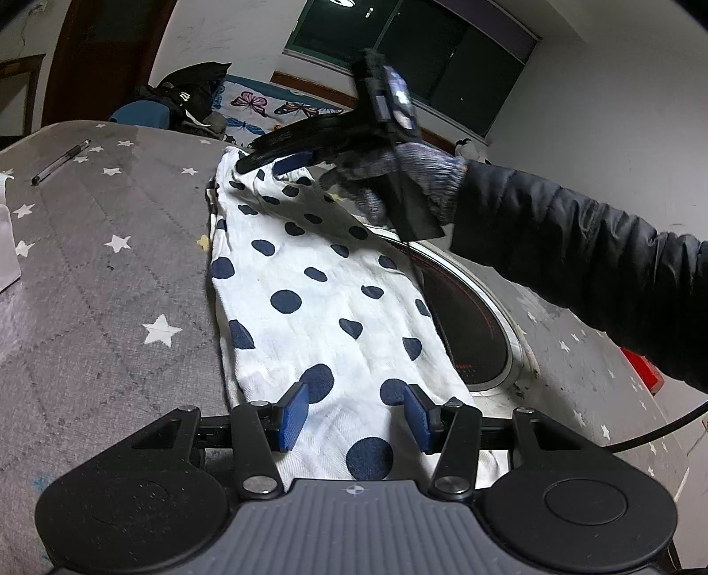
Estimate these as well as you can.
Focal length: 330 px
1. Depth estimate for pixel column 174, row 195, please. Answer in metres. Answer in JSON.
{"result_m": 0.290}
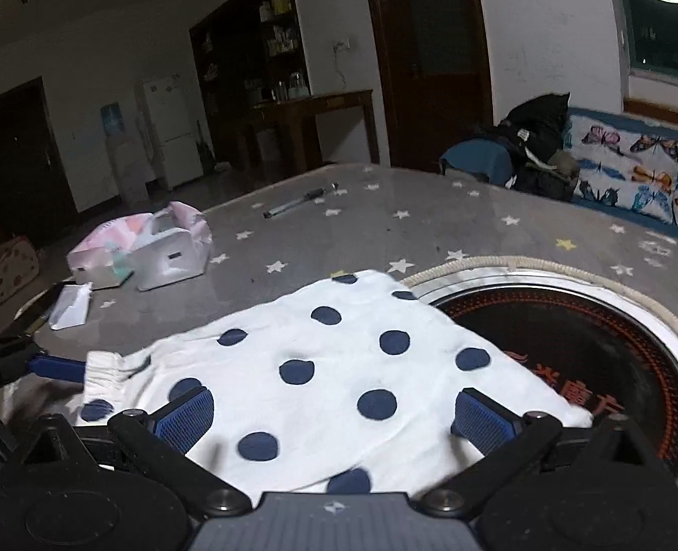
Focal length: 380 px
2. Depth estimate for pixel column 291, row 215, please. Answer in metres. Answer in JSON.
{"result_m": 0.539}
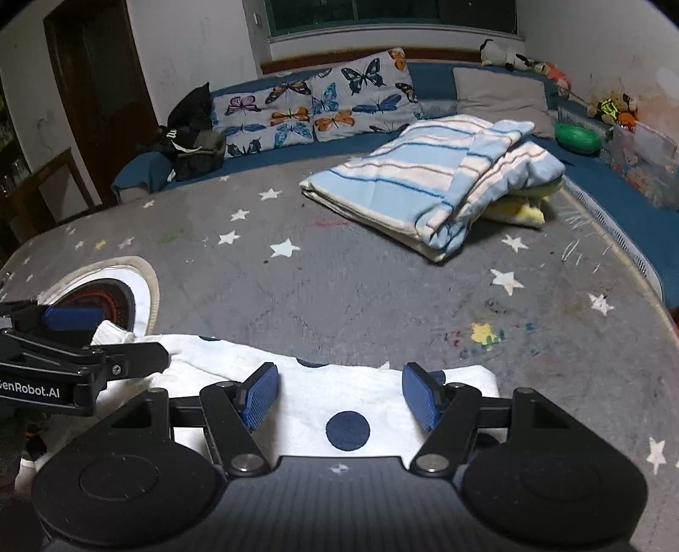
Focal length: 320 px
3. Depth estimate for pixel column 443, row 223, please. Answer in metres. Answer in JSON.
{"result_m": 0.236}
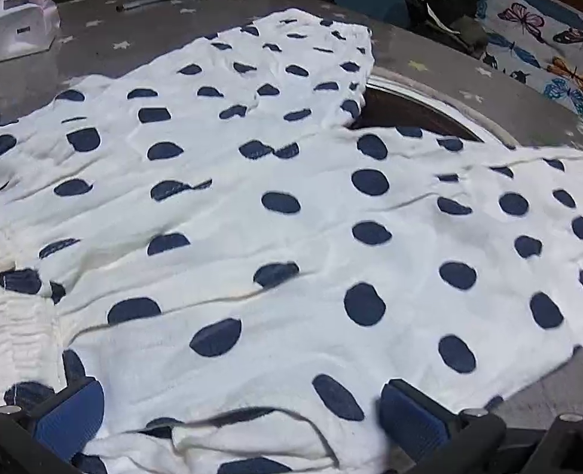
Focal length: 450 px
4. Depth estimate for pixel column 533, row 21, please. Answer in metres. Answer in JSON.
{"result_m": 1.489}
